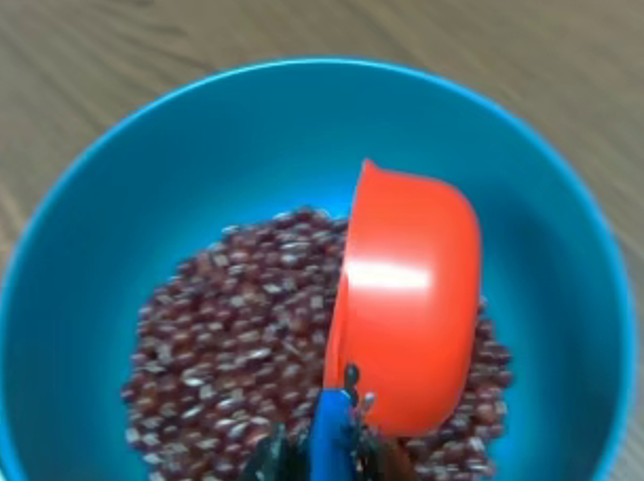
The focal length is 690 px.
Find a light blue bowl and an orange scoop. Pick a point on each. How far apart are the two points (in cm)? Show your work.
Light blue bowl: pixel (245, 146), depth ≈ 24.3 cm
Orange scoop: pixel (406, 311), depth ≈ 13.6 cm
Offset in the image plane ≈ 6.6 cm
Depth offset = 24.3 − 13.6 = 10.7 cm
Total distance = √(offset in the image plane² + depth offset²) = √(6.6² + 10.7²) = 12.6 cm
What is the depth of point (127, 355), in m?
0.230
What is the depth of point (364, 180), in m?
0.152
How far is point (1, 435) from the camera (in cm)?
16.2
